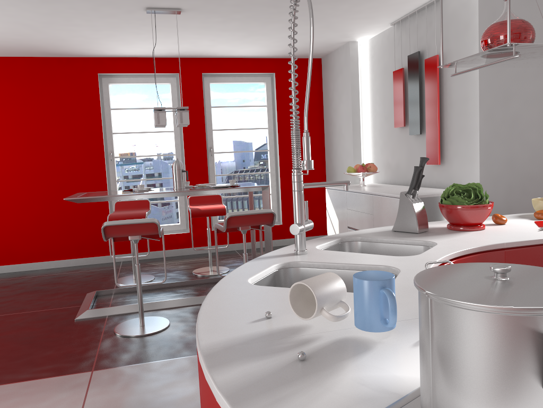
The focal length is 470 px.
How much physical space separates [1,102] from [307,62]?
392cm

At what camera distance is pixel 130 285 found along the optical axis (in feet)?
12.2

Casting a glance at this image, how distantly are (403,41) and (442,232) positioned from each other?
3.49 m

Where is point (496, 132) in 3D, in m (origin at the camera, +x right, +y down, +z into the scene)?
(1.64, -0.52, 3.42)

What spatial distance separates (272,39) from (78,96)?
99.1 inches

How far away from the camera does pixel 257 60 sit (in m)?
6.39

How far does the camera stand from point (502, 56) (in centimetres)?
203

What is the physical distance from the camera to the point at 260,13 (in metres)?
4.44

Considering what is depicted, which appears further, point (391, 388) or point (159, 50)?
point (159, 50)

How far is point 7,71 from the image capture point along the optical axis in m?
5.64

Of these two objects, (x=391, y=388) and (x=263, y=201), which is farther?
(x=263, y=201)

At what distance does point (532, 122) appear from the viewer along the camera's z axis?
3097mm

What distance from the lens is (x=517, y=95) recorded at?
320cm

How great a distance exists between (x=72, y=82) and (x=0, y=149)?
1.19 m

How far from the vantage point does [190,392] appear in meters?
2.55

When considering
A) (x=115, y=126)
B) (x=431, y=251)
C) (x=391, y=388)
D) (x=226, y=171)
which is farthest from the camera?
(x=226, y=171)

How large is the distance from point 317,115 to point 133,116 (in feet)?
8.25

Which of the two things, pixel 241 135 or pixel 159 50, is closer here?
pixel 159 50

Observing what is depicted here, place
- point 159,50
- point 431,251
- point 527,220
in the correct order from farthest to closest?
point 159,50 → point 527,220 → point 431,251

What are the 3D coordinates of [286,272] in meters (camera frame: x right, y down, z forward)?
(0.05, 0.23, 1.61)

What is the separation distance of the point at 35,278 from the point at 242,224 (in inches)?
126

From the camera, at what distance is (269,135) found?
21.7 ft

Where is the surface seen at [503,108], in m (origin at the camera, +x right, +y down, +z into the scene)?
(1.65, -0.68, 3.34)
